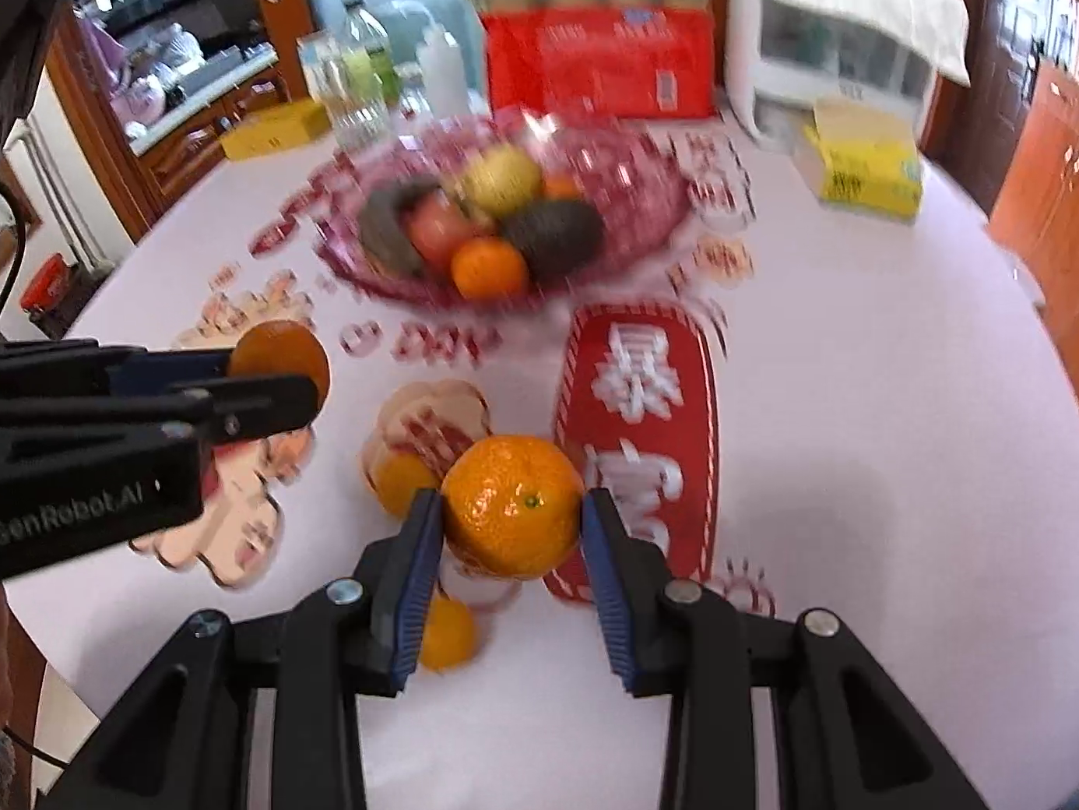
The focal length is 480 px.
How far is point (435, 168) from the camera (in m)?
0.405
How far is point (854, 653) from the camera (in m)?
0.054
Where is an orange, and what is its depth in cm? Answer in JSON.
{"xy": [511, 492], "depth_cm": 11.4}
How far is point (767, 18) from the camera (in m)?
0.343
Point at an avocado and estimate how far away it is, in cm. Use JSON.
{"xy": [559, 235], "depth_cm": 30.5}
